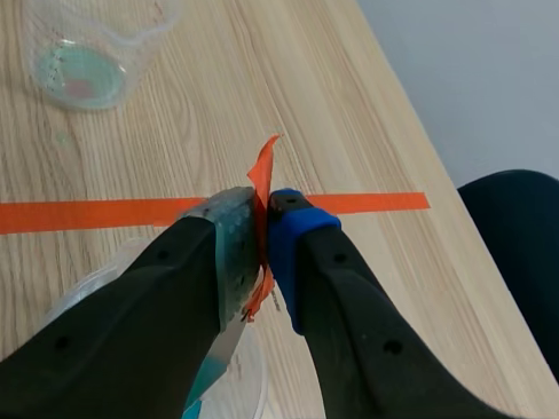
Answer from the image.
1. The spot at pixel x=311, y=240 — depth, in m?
0.098 meters.
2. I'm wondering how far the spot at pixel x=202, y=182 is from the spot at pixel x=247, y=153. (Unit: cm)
5.5 centimeters.
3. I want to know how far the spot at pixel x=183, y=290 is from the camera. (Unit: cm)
8.9 centimeters.
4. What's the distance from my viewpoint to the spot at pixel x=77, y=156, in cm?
29.7 centimeters.
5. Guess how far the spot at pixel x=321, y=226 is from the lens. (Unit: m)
0.104 meters.
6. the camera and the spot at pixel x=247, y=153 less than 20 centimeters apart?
No.
